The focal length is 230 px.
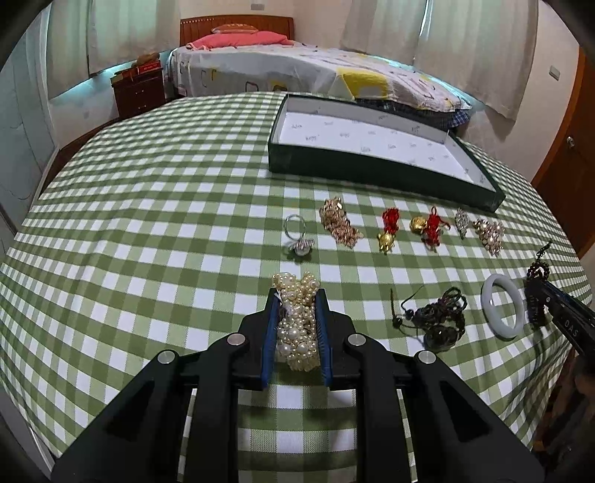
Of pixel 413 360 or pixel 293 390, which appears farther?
pixel 293 390

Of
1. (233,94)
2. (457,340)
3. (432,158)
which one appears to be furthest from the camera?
(233,94)

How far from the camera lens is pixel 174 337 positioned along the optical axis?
0.121 meters

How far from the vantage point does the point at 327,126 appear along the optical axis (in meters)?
0.334

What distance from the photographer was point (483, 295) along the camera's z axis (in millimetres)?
156

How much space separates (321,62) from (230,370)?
29.62 inches

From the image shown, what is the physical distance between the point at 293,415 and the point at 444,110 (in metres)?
1.424

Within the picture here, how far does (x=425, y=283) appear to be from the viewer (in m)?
0.165

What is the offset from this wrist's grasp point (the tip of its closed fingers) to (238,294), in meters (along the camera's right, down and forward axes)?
(-0.039, 0.002, 0.017)

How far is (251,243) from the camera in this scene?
17.6 cm

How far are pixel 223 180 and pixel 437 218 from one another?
0.737 feet

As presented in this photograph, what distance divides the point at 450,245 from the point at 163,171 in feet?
1.074

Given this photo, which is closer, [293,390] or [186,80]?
[293,390]

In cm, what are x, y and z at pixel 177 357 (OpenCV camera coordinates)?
(-4.2, 4.1, 6.4)

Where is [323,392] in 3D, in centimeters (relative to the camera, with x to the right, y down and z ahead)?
(1.5, 8.9, 11.1)

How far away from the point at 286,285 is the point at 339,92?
57.2 cm

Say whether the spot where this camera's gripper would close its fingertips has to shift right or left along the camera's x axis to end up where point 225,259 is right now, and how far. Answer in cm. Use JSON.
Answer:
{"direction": "left", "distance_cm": 5.3}

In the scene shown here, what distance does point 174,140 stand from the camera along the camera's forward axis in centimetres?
28.0

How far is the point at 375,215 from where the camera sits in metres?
0.210

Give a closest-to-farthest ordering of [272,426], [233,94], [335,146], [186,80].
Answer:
1. [272,426]
2. [335,146]
3. [233,94]
4. [186,80]

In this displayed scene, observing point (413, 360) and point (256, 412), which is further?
point (256, 412)

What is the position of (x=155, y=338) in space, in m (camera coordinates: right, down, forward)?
(-0.092, 0.064, 0.118)

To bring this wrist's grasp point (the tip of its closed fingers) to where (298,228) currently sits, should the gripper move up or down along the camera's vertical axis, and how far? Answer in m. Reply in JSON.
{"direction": "up", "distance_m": 0.044}

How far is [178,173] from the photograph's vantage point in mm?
227

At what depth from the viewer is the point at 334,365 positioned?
0.222ft

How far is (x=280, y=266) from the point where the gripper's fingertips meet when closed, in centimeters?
4.0

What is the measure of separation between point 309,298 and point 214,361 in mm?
67
